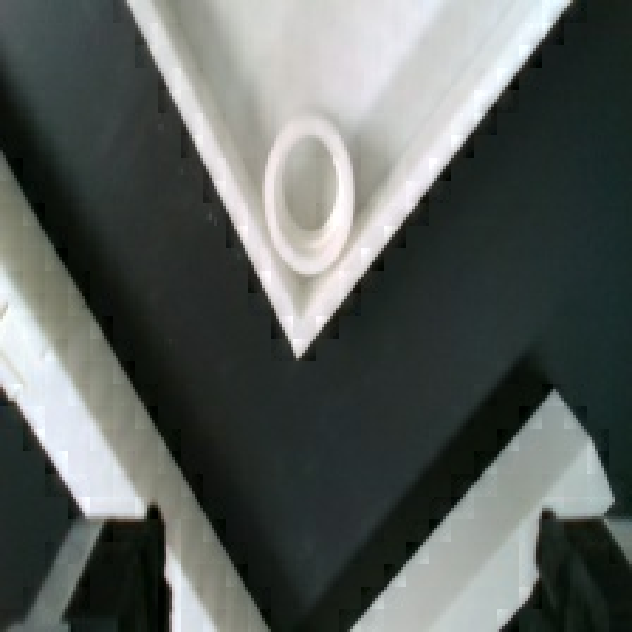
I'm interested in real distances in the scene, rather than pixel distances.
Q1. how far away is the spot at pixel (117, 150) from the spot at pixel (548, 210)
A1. 181 millimetres

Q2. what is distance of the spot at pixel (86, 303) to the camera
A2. 191 millimetres

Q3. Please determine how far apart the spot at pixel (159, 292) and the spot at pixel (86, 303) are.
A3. 31 millimetres

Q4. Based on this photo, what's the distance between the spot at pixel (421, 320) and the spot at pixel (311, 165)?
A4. 63 millimetres

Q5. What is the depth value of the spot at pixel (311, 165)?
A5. 180 millimetres

